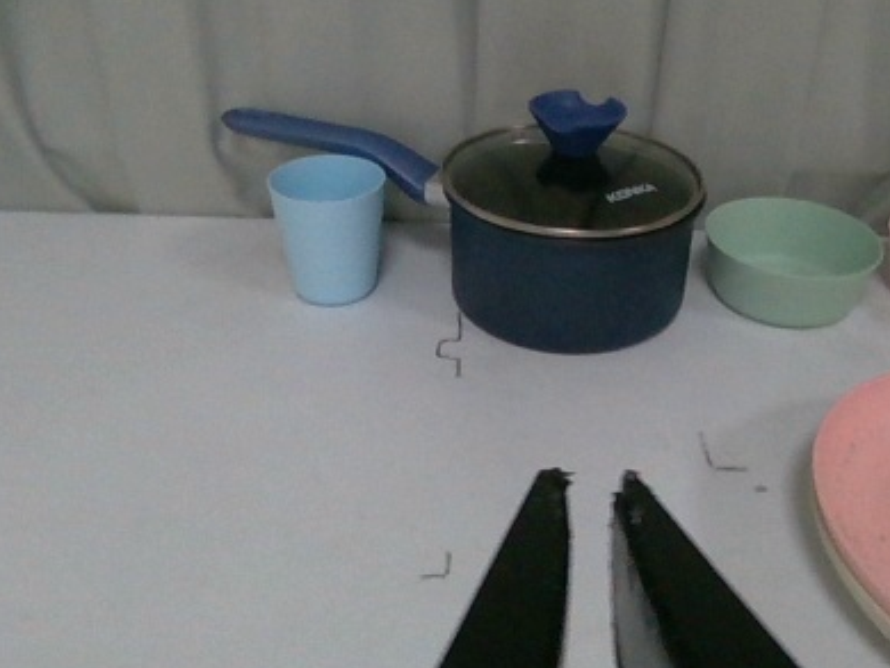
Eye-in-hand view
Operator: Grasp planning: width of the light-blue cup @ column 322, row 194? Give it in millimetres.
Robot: Close to 64 millimetres.
